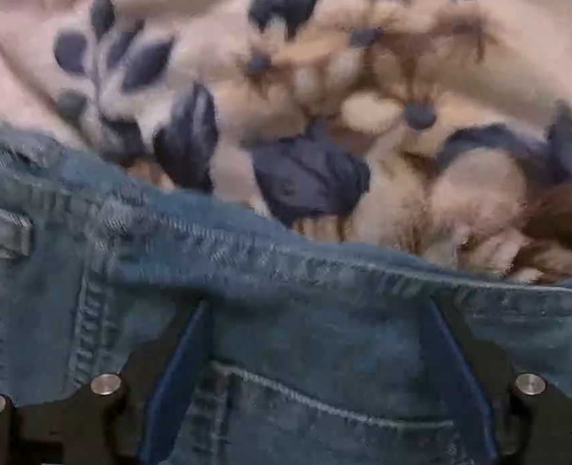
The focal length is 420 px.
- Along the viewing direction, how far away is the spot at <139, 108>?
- 16.3 cm
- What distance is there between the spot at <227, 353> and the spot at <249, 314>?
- 1.6 cm
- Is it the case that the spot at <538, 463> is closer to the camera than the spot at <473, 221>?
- yes
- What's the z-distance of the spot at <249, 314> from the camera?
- 12.8 cm
